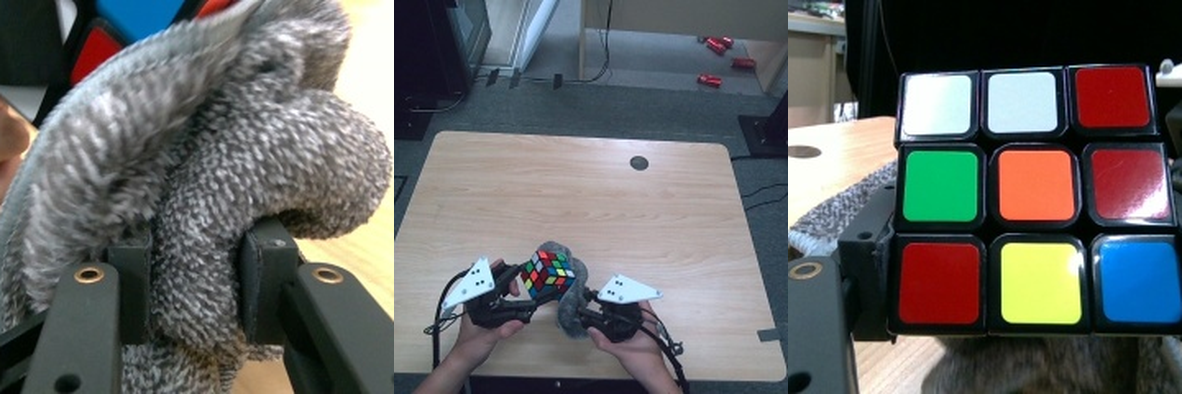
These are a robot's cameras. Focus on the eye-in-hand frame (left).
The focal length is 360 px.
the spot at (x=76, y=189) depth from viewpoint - 2.9in
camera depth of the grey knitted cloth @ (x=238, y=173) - 3.1in
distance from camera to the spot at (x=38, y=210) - 3.1in
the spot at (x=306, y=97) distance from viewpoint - 3.3in
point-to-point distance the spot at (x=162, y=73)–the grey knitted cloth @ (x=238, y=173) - 1.2in
